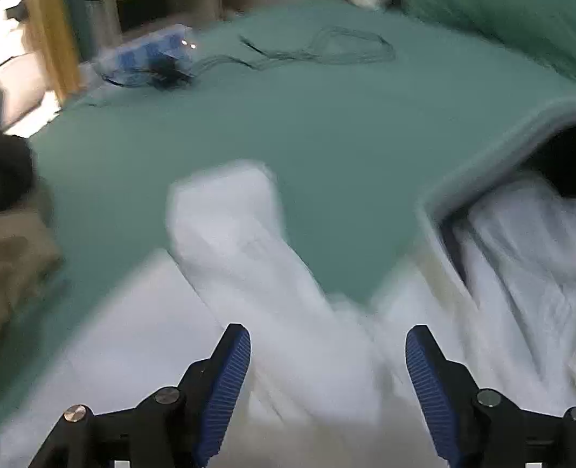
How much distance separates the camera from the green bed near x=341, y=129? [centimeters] Approximately 33.0 cm
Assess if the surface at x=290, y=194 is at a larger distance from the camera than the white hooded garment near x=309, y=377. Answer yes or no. Yes
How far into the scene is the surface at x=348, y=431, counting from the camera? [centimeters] Approximately 13.9 cm
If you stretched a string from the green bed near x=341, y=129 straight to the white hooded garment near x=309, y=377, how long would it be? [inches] Approximately 10.0 in
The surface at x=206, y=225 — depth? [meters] Approximately 0.243 m
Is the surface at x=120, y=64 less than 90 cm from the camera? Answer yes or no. Yes
